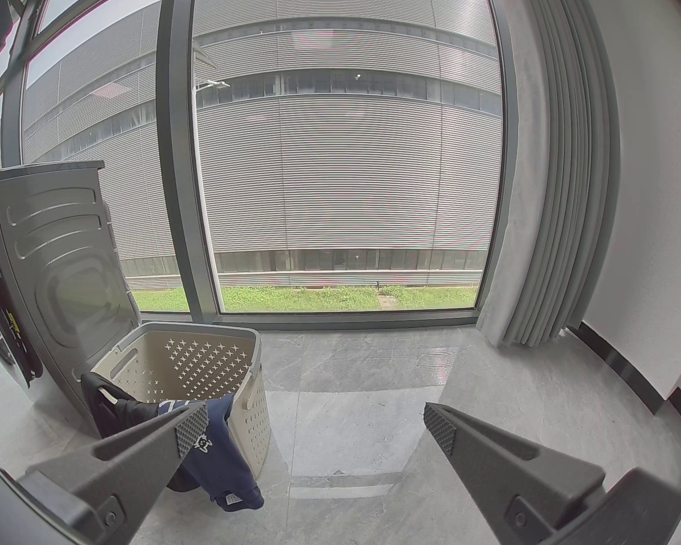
For this image, determine the depth of the basket at (182, 366).

0.555 meters.

What's the z-distance of point (422, 282) from the camera?

1.185 meters.

Find the distance between point (265, 413) and the camera.

0.543 meters.

Along the viewing direction, how far away is point (377, 459)?

0.536 meters.

What's the range from the camera to point (235, 237)?

1.006 meters.

